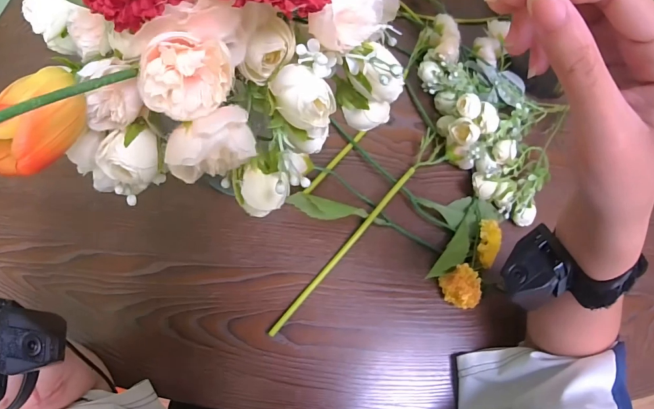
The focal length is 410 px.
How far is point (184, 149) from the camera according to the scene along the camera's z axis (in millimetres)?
133

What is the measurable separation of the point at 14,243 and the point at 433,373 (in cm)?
45.2

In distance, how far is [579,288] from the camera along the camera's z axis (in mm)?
212

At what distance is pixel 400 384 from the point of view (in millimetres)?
334

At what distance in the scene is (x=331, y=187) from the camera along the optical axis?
38.7cm

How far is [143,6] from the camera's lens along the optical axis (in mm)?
105

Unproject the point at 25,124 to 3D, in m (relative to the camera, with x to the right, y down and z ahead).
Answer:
(-0.097, -0.027, 0.103)

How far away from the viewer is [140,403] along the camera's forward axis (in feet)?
0.898

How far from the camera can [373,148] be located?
412 millimetres

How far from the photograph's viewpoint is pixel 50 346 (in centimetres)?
13.9

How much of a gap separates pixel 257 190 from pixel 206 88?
0.052 metres

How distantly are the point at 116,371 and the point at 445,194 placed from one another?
362mm

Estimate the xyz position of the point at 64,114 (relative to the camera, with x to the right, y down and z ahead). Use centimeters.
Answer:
(-9.1, -3.2, 11.8)

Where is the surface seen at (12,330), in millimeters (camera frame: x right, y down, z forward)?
(-135, 58, 132)

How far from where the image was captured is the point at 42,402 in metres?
0.191
